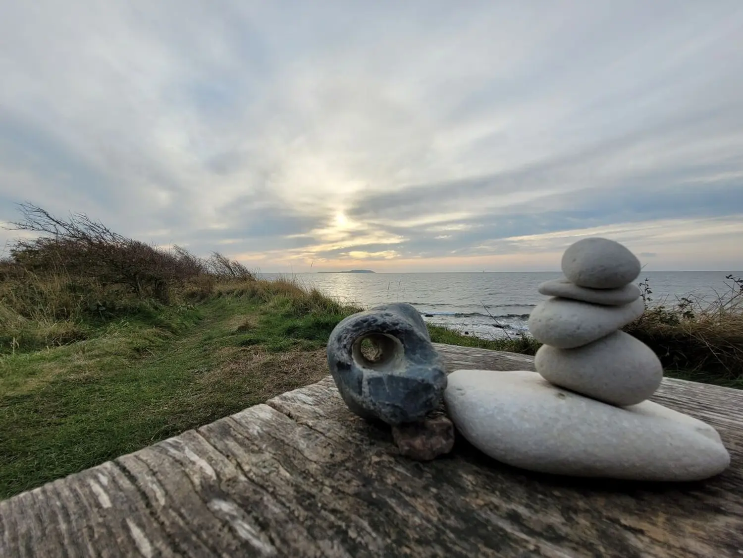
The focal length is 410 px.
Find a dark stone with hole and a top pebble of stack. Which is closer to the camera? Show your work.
Dark stone with hole: at (389, 367), depth ≈ 22.6 cm
Top pebble of stack: at (600, 264), depth ≈ 18.2 cm
Compare the depths: 18.2 < 22.6
Closer: top pebble of stack
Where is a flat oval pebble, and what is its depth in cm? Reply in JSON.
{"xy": [578, 430], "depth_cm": 18.5}
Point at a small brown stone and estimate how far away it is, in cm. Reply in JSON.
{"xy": [425, 437], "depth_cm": 20.0}
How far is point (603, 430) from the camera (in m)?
0.185
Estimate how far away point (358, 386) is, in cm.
20.4
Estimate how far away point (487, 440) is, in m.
0.194
